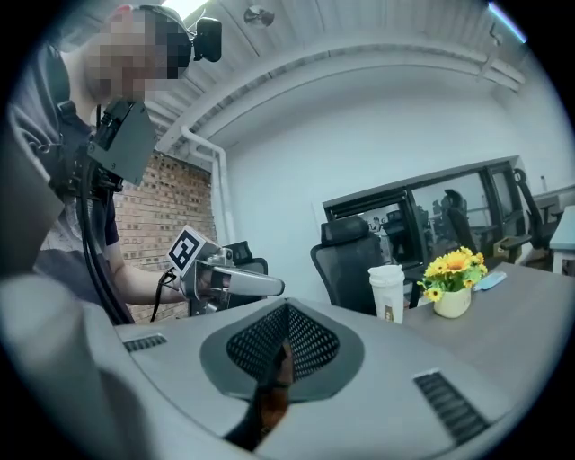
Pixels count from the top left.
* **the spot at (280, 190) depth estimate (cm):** 136.4
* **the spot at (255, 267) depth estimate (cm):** 93.3
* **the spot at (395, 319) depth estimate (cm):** 23.8
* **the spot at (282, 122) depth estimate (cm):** 139.3
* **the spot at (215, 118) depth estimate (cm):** 102.9
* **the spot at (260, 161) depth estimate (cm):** 147.4
